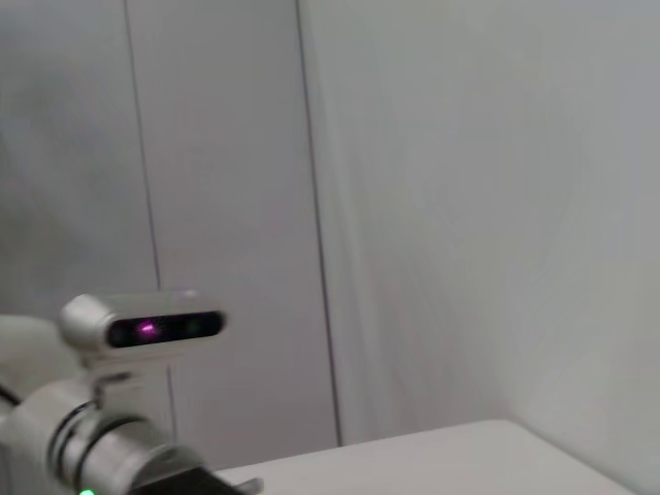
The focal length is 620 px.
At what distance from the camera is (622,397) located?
0.65m

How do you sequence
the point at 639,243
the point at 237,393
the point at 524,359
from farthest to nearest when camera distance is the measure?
the point at 237,393
the point at 524,359
the point at 639,243

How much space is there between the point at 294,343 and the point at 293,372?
93mm

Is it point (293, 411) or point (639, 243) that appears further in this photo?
point (293, 411)

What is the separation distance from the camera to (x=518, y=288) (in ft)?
2.80

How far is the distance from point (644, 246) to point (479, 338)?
399 mm

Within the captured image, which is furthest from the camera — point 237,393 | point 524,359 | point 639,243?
point 237,393

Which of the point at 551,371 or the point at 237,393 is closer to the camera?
the point at 551,371

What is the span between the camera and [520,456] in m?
0.75

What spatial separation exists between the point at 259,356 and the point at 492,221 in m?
1.24

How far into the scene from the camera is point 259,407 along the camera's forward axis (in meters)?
1.99

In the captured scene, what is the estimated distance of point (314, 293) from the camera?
6.597ft

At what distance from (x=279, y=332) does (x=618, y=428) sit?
1417 mm

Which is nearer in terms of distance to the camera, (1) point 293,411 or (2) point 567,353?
(2) point 567,353

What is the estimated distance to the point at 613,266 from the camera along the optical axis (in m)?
0.66

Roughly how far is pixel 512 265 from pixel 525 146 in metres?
0.16

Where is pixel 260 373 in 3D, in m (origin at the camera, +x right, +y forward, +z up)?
(-0.244, 1.987, -0.397)

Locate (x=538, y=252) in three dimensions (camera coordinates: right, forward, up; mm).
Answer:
(256, 796, -4)

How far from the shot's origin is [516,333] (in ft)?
2.85

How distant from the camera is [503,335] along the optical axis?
90.2 cm

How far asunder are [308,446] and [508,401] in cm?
125.7

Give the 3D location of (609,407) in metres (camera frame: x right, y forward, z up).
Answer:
(0.292, 0.675, -0.170)

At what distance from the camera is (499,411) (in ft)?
3.06
